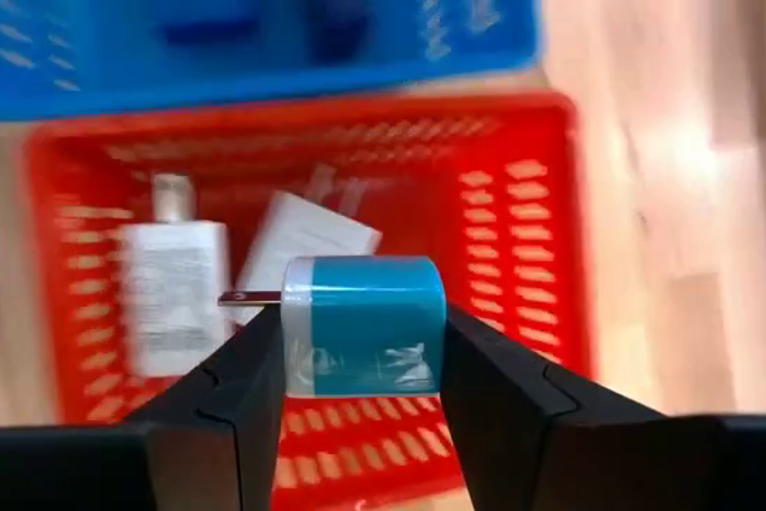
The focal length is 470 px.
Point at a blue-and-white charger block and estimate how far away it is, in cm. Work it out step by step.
Pixel: (363, 327)
Opposite edges: (282, 327), (444, 327)
Apparent size = 444 − 282 = 162 px
Actual size ≈ 3.3 cm
Distance = focal length × actual size / apparent size = 470 × 3.3 / 162 = 9.6 cm
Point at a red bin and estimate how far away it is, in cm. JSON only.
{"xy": [539, 213], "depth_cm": 14.8}
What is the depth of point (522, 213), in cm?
15.4
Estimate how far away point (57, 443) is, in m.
0.04
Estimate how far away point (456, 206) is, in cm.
18.5
